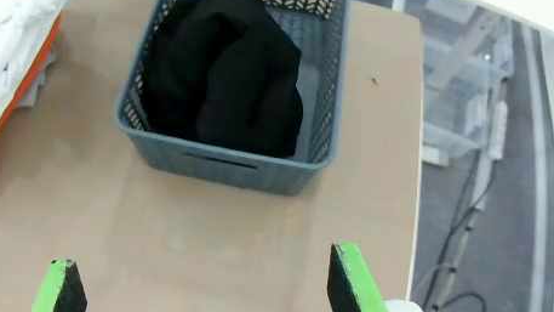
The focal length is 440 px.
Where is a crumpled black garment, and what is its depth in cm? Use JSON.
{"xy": [226, 78], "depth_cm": 41.8}
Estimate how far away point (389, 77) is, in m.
0.59
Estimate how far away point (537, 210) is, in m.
1.40
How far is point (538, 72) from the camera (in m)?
1.63
